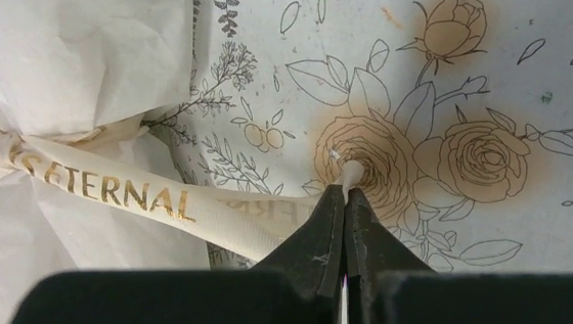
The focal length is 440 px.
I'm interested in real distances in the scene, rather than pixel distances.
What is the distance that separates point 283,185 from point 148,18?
79mm

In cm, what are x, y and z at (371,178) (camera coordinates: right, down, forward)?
(3.0, 0.6, 15.1)

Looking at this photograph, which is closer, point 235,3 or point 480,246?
point 480,246

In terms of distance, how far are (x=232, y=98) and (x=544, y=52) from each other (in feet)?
0.371

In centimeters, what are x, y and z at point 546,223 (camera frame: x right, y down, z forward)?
(7.5, 1.8, 11.9)

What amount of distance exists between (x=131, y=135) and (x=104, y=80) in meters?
0.034

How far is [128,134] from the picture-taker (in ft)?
0.644

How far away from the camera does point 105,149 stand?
0.190 metres

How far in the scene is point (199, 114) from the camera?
193 mm

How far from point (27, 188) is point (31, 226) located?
0.017m

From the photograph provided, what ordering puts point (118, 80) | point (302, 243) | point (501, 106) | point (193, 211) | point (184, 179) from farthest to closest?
point (184, 179) → point (118, 80) → point (193, 211) → point (501, 106) → point (302, 243)

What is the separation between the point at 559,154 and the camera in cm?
11.1

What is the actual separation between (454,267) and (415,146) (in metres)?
0.043

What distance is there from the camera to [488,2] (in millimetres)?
108

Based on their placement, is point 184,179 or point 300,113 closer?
point 300,113

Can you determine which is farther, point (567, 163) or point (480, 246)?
point (480, 246)

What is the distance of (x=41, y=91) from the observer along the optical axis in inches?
6.59

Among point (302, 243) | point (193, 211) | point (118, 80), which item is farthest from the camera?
point (118, 80)

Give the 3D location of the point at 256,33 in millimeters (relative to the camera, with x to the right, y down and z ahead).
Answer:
(-10, -46, 159)

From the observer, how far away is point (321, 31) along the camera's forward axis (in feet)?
0.467

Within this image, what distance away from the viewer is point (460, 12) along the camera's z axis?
114 mm

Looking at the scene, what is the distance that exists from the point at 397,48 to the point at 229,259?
13.1 cm

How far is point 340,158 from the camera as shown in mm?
156
